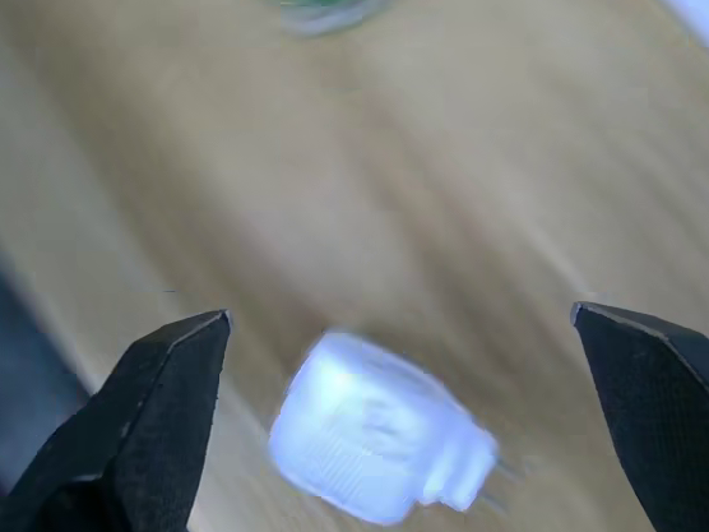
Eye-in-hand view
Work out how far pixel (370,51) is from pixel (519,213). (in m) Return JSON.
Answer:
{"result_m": 0.086}
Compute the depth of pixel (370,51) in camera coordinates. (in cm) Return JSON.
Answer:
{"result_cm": 19.4}
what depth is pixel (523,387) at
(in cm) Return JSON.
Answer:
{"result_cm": 18.0}
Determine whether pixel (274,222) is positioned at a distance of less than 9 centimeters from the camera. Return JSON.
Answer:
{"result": false}
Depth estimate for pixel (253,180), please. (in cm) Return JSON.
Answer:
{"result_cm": 19.5}
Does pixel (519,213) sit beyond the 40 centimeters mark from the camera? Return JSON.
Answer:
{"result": false}
